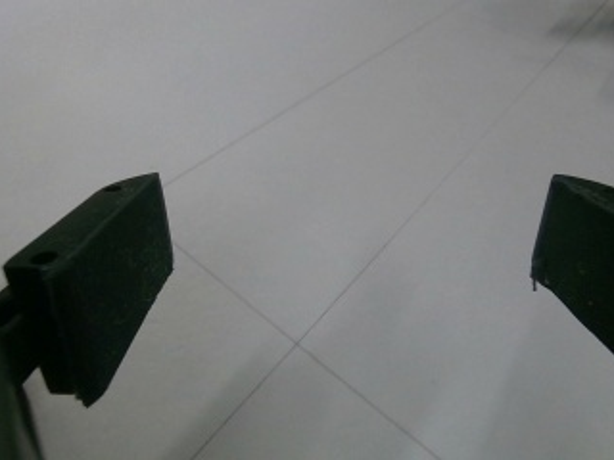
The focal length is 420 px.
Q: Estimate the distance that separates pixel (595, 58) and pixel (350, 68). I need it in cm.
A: 20.2 centimeters
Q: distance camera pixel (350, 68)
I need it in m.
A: 0.262 meters
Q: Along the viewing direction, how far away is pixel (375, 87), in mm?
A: 251 millimeters
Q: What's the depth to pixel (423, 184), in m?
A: 0.198 meters
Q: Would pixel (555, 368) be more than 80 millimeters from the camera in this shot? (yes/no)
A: yes
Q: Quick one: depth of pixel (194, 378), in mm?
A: 130 millimeters
